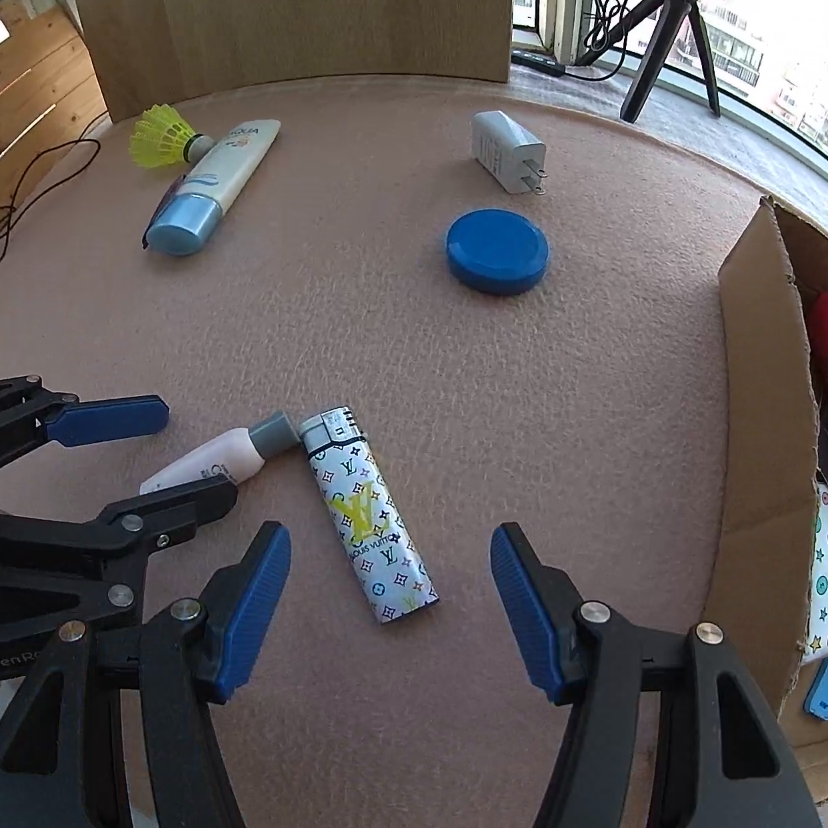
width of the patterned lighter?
22mm
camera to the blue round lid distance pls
173mm
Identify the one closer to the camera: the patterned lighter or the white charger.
The patterned lighter
